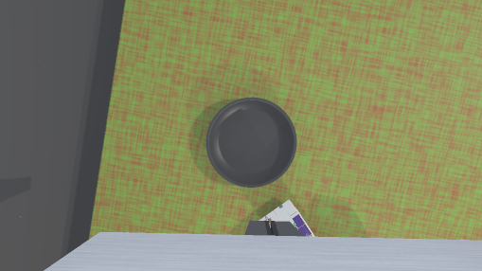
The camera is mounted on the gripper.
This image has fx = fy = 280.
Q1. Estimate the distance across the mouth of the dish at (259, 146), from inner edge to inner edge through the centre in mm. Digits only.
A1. 115

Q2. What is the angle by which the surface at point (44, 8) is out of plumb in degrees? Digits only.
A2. 0

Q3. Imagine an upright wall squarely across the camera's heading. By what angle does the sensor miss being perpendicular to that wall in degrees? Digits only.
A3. 6

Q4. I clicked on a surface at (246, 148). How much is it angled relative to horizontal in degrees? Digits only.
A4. 0

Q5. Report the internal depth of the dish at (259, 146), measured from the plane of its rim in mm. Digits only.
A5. 17

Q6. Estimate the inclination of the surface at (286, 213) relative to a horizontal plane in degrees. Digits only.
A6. 57

